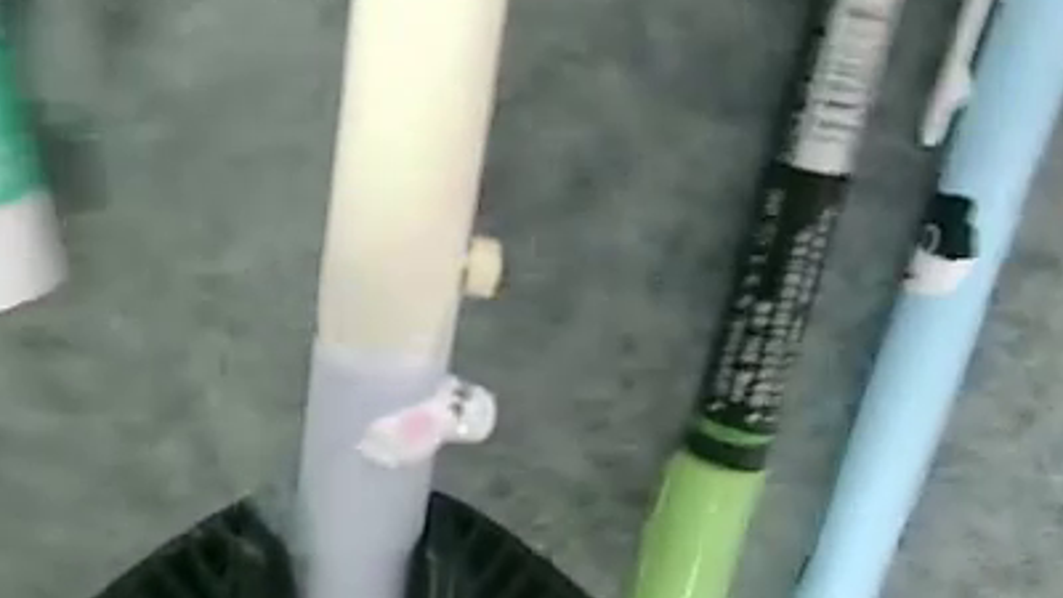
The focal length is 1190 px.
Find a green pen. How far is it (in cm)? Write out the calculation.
Location: (713, 477)
Edge pixels: (766, 175), (842, 198)
Size in the image = √((842 − 766)² + (198 − 175)²) = 79 px
Real size ≈ 1.0 cm
Depth = focal length × real size ÷ size in the image = 1190 × 1.0 ÷ 79 = 15.1 cm
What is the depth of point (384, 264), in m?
0.111
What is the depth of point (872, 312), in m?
0.168
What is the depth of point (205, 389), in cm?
16.8
